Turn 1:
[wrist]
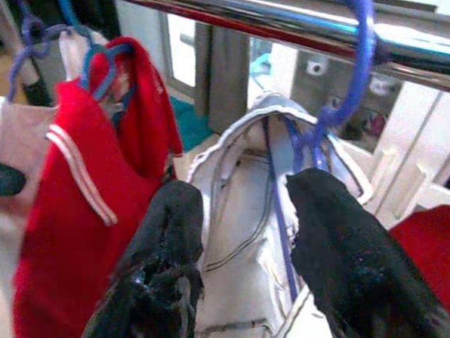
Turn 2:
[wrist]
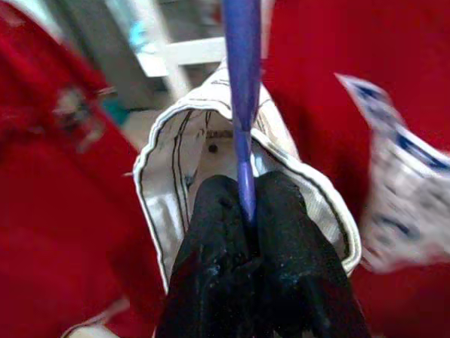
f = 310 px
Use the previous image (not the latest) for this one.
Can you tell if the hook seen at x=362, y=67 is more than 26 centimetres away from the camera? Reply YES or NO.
NO
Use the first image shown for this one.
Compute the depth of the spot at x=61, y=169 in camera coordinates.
Approx. 21.3 centimetres
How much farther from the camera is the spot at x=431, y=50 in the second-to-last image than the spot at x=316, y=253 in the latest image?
4.1 centimetres
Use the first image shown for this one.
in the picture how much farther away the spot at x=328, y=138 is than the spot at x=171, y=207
Approx. 5.5 centimetres
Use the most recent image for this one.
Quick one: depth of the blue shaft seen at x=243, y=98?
Approx. 7.4 centimetres
